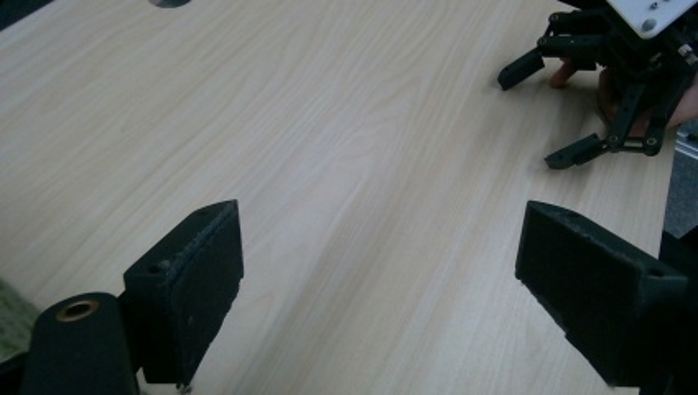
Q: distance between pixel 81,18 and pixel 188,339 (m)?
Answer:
0.426 m
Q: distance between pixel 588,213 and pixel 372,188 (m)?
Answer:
0.176 m
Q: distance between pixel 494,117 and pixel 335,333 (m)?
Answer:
0.237 m
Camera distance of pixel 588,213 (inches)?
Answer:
11.2 in
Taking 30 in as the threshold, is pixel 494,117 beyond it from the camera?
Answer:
no
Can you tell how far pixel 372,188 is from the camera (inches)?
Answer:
11.1 in
